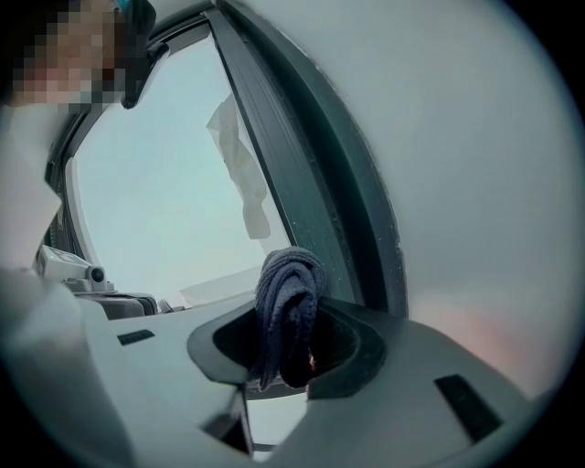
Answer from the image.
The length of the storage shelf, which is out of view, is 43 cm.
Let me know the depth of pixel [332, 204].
102 millimeters
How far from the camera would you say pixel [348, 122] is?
71 millimeters
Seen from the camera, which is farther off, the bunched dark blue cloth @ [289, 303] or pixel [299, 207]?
Pixel [299, 207]
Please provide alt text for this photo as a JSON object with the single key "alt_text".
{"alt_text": "A wide-angle view from a gripper with a bunched dark cloth at its fingertips, in front of a dark-framed pale area."}
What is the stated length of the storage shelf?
43 cm
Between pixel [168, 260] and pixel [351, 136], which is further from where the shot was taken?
Pixel [168, 260]
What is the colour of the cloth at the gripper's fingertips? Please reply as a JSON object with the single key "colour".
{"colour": "dark blue"}
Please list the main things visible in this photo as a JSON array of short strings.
["bunched dark blue cloth", "pale gripper with dark fingertips", "dark-framed opening with a pale surface beyond it", "pixelated area", "pale grey surface"]
